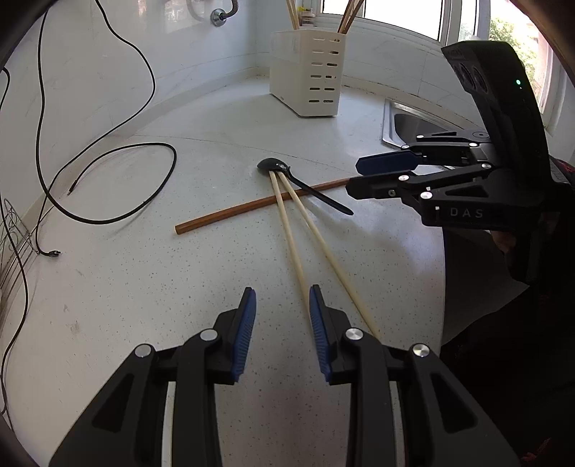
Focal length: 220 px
- please estimate depth for the surface at column 357, row 75
a. 55cm b. 30cm
- a.
- How far does the camera sit from the surface at column 164, row 161?
a. 52cm b. 27cm c. 14cm d. 101cm
- b.
- Determine whether the surface at column 398, row 148 or the surface at column 413, row 380 is closer to the camera.
a. the surface at column 413, row 380 b. the surface at column 398, row 148
- a.
- What's the camera depth reading for the surface at column 101, row 315?
a. 13cm b. 7cm c. 2cm d. 4cm
- a.
- What distance separates the surface at column 277, row 288 from the camera?
a. 16cm b. 3cm c. 7cm
- a.
- What's the depth of the surface at column 130, row 241 in this frame?
a. 18cm b. 12cm
- a.
